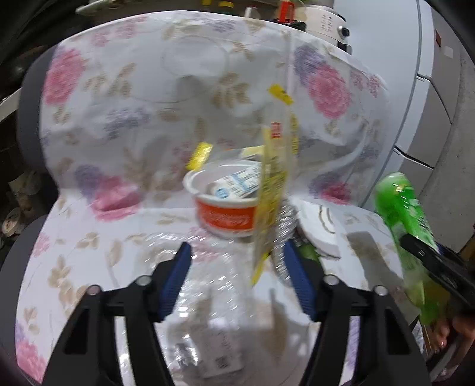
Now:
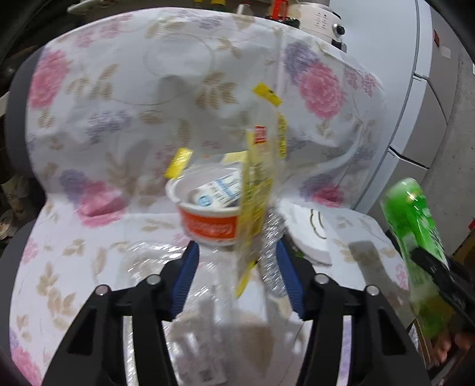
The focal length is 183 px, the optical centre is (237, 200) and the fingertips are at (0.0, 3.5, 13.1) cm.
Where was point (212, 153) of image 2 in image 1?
[226, 150]
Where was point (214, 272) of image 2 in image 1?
[230, 262]
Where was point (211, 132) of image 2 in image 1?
[226, 130]
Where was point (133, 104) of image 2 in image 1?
[151, 101]
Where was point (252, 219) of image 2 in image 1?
[268, 209]
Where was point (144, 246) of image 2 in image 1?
[162, 237]
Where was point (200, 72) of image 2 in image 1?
[215, 72]
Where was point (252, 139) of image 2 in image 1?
[268, 134]
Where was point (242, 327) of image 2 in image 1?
[257, 315]
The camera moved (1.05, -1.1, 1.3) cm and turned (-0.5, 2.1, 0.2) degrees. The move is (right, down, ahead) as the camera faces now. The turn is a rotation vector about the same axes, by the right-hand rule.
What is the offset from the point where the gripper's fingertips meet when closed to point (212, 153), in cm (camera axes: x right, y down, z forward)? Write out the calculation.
Same point in image 1: (226, 150)
Lens distortion: small
With the camera's turn undone = (226, 150) rotated by (0.5, -2.1, -0.2) degrees = (219, 148)
Disparity in x = 219 - 212 = 7 px, too small to triangulate
Depth ≈ 28.3 cm
Right of the camera ≈ -4.0 cm
Down from the camera ≈ -7.4 cm
From the fingertips = (right, down, depth) - fingertips = (-4.0, -7.4, 28.3) - (0.0, 3.5, 13.1) = (-4.0, -10.9, 15.2) cm
Would closing now pinch that exact spot? no
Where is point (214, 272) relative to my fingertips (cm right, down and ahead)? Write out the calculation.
Same point in image 1: (230, 262)
Lens distortion: too large to triangulate
Depth ≈ 21.4 cm
Right of the camera ≈ -2.8 cm
Down from the camera ≈ 9.0 cm
From the fingertips = (right, down, depth) - fingertips = (-2.8, 9.0, 21.4) - (0.0, 3.5, 13.1) = (-2.8, 5.5, 8.3) cm
Would closing now pinch that exact spot? no
